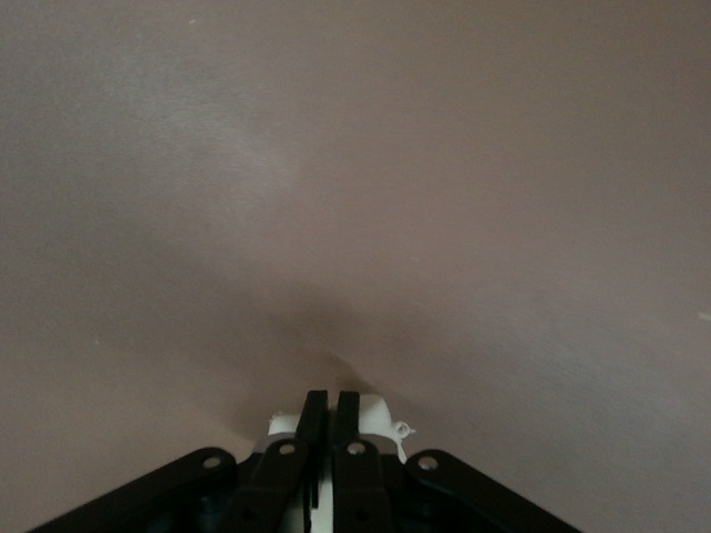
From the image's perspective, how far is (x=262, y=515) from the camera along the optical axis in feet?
0.289

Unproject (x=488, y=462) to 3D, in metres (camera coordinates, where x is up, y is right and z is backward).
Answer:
(-0.089, 0.060, -0.199)

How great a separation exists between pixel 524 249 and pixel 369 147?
0.082 meters

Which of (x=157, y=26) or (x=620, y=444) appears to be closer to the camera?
(x=157, y=26)

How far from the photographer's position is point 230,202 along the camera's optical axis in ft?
0.610

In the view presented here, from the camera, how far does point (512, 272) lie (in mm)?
191

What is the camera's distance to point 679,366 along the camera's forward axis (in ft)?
0.645

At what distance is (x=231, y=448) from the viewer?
19.6cm

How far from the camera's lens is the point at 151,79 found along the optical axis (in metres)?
0.181

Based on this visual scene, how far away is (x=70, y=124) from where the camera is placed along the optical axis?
18.2 centimetres

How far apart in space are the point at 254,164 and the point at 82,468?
159 millimetres

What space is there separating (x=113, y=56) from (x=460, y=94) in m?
0.148

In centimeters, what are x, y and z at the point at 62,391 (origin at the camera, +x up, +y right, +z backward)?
(-5.4, -13.3, -19.2)

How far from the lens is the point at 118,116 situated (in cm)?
18.2

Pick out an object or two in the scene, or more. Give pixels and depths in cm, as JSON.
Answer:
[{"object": "pale bun", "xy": [378, 418], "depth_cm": 16.8}]

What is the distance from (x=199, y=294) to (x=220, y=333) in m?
0.020
